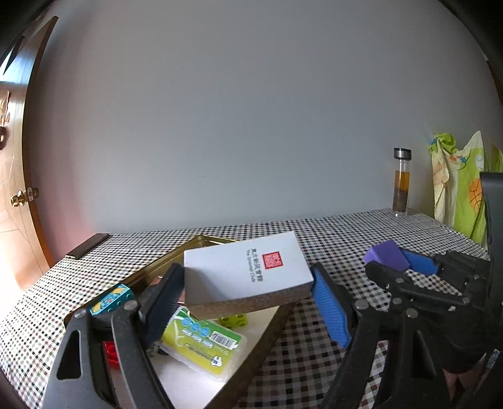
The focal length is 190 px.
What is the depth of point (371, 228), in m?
0.407
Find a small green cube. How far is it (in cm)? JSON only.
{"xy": [234, 321], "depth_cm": 18.4}
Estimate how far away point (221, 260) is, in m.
0.112
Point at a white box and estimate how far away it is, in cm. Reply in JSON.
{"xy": [255, 274], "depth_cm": 10.3}
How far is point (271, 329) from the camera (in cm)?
15.0
